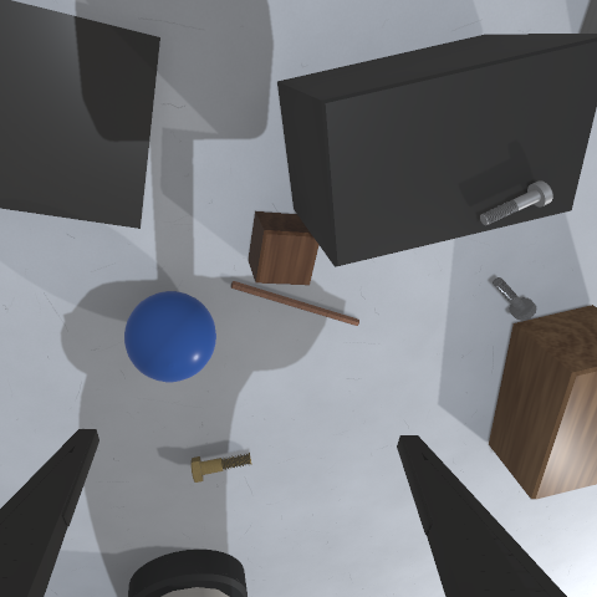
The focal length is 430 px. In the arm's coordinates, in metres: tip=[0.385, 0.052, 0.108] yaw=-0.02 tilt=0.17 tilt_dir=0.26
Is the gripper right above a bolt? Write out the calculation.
Bolt: at (532, 195)
Where the gripper would land: (214, 267)
Offset right in the image ≈ 0.093 m
Offset up in the image ≈ 0.050 m
Image right, in the arm's axes = (cos(yaw), sin(yaw)) = (cos(-0.02), sin(-0.02)) = (1.000, -0.020)
Image up, in the arm's axes = (-sin(yaw), cos(yaw)) = (0.020, 1.000)
Move = offset right × image right + offset up × image up = 0.093 × (1.000, -0.020) + 0.050 × (0.020, 1.000) = (0.094, 0.048) m
Goal = tip + move = (0.385, 0.052) + (0.094, 0.048) = (0.479, 0.100) m
Length of the move = √(0.094² + 0.048²) = 0.106 m
Lined up (within 0.02 m)? 0.106 ≥ 0.02, so no
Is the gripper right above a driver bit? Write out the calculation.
Driver bit: at (294, 302)
Where the gripper would land: (214, 267)
Offset right in the image ≈ 0.037 m
Offset up in the image ≈ -0.020 m
Image right, in the arm's axes = (cos(yaw), sin(yaw)) = (cos(-0.02), sin(-0.02)) = (1.000, -0.020)
Image up, in the arm's axes = (-sin(yaw), cos(yaw)) = (0.020, 1.000)
Move = offset right × image right + offset up × image up = 0.037 × (1.000, -0.020) + (-0.020) × (0.020, 1.000) = (0.037, -0.021) m
Goal = tip + move = (0.385, 0.052) + (0.037, -0.021) = (0.422, 0.031) m
Length of the move = √(0.037² + (-0.021)²) = 0.043 m
Lined up (within 0.02 m)? 0.043 ≥ 0.02, so no
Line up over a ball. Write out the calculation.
Ball: at (169, 336)
Where the gripper would land: (214, 267)
Offset right in the image ≈ -0.022 m
Offset up in the image ≈ -0.010 m
Image right, in the arm's axes = (cos(yaw), sin(yaw)) = (cos(-0.02), sin(-0.02)) = (1.000, -0.020)
Image up, in the arm's axes = (-sin(yaw), cos(yaw)) = (0.020, 1.000)
Move = offset right × image right + offset up × image up = -0.022 × (1.000, -0.020) + (-0.010) × (0.020, 1.000) = (-0.022, -0.010) m
Goal = tip + move = (0.385, 0.052) + (-0.022, -0.010) = (0.363, 0.042) m
Length of the move = √((-0.022)² + (-0.010)²) = 0.024 m
Already lined up (within 0.02 m)? 0.024 ≥ 0.02, so no
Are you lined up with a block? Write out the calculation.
Block: at (281, 249)
Where the gripper would land: (214, 267)
Offset right in the image ≈ 0.025 m
Offset up in the image ≈ 0.018 m
Image right, in the arm's axes = (cos(yaw), sin(yaw)) = (cos(-0.02), sin(-0.02)) = (1.000, -0.020)
Image up, in the arm's axes = (-sin(yaw), cos(yaw)) = (0.020, 1.000)
Move = offset right × image right + offset up × image up = 0.025 × (1.000, -0.020) + 0.018 × (0.020, 1.000) = (0.025, 0.017) m
Goal = tip + move = (0.385, 0.052) + (0.025, 0.017) = (0.410, 0.069) m
Length of the move = √(0.025² + 0.017²) = 0.030 m
Lined up (within 0.02 m)? 0.030 ≥ 0.02, so no
